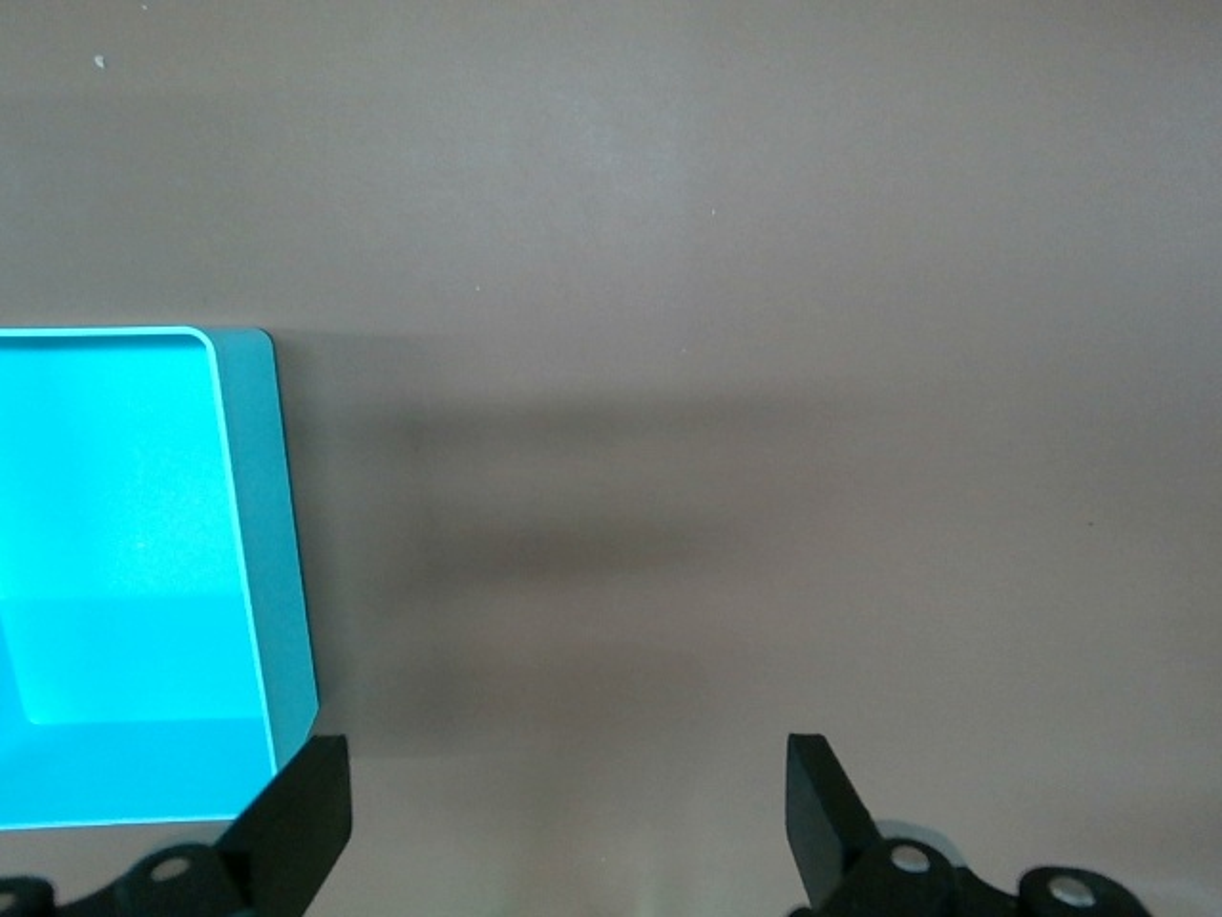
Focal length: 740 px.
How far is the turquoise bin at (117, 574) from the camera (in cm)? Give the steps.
True size ≈ 32.8 cm
Edges: (158, 327), (158, 822)
Apparent size = 822 − 327 = 495 px
Depth = focal length × true size ÷ apparent size = 740 × 32.8 ÷ 495 = 49.0 cm
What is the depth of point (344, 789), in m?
0.149
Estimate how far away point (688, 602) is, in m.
0.564
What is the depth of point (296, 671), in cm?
52.8
